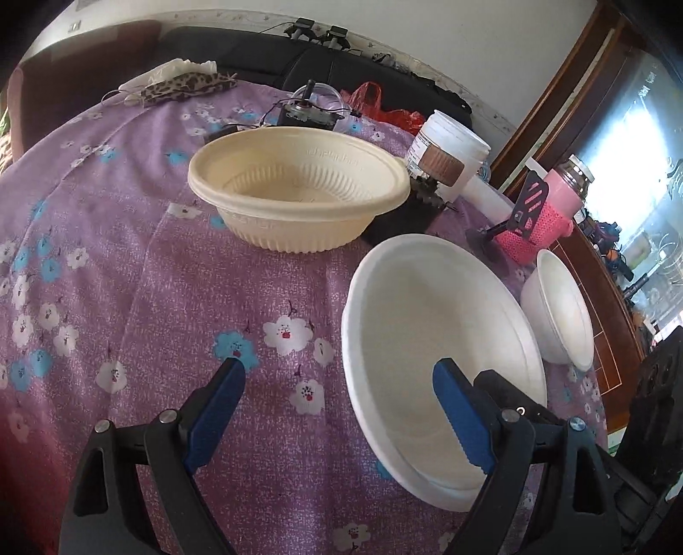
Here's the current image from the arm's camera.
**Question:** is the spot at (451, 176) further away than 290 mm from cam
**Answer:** no

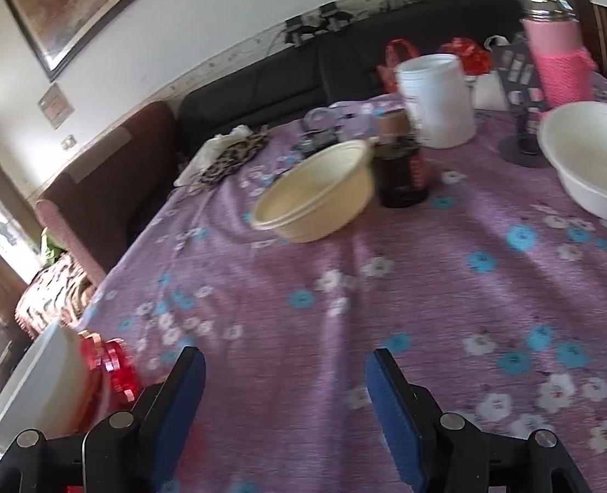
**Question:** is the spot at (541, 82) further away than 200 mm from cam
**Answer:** yes

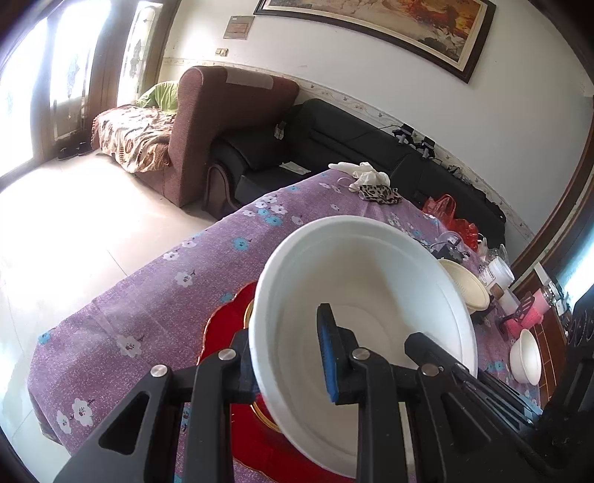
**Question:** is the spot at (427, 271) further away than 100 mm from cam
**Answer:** yes

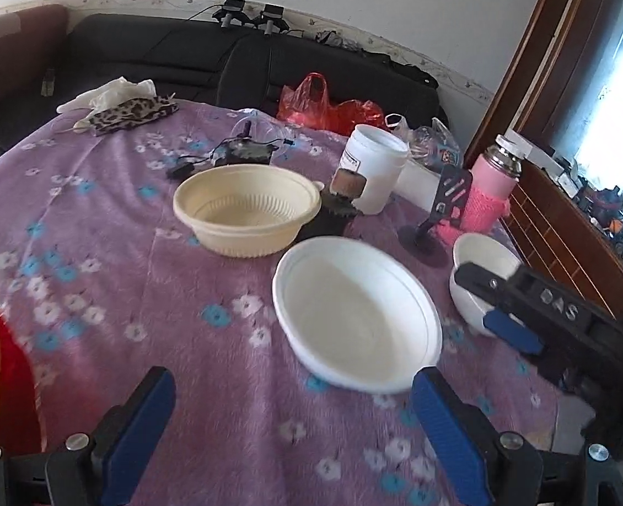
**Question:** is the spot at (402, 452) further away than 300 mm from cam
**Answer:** no

